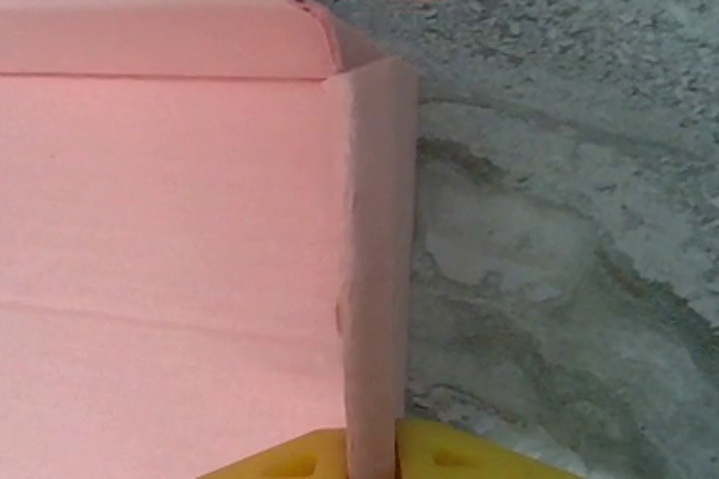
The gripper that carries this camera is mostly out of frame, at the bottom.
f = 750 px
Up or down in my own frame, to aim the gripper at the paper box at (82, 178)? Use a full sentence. In the gripper's own frame, pointing straight at the paper box at (82, 178) requires the gripper to move up.
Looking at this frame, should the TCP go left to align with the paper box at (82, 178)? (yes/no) yes
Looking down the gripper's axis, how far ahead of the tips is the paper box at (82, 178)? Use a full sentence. The forward distance from the fingertips along the gripper's pointing direction to the paper box at (82, 178) is 4.0 cm.
